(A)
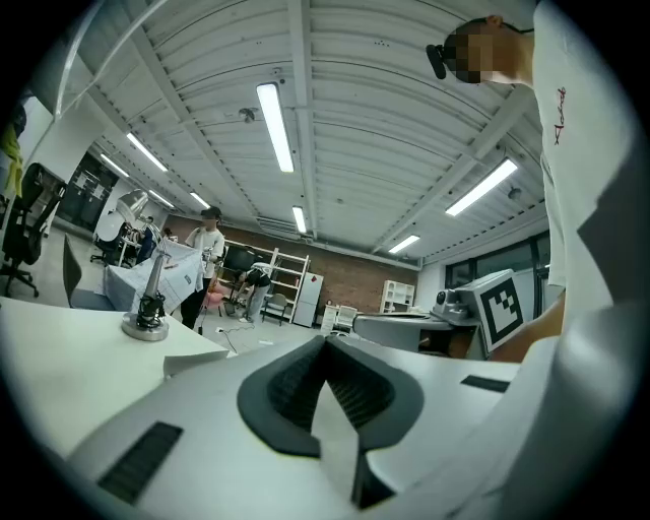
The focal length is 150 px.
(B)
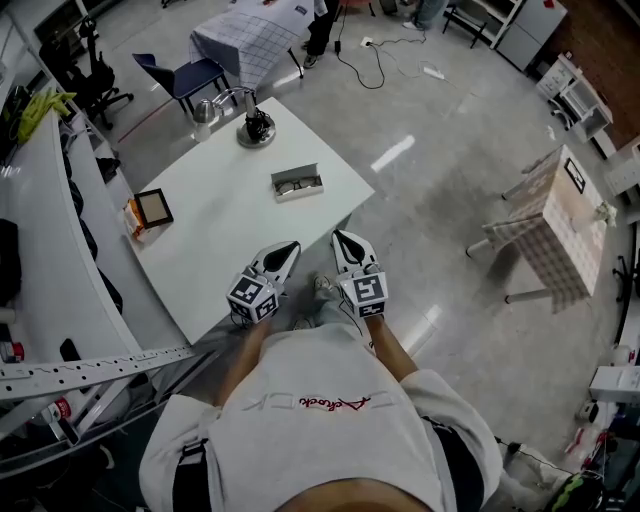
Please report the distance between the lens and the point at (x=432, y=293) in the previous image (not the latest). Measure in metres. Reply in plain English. The depth is 4.05 m.
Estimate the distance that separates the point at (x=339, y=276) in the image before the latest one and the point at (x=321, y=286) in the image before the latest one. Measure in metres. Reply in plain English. About 0.64 m apart.
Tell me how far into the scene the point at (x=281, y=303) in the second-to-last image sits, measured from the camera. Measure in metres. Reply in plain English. The depth is 3.55 m.
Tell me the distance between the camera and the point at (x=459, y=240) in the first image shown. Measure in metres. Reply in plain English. It's roughly 3.02 m from the lens.
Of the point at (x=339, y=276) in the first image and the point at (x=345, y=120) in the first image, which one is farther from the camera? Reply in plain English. The point at (x=339, y=276) in the first image is the farther one.
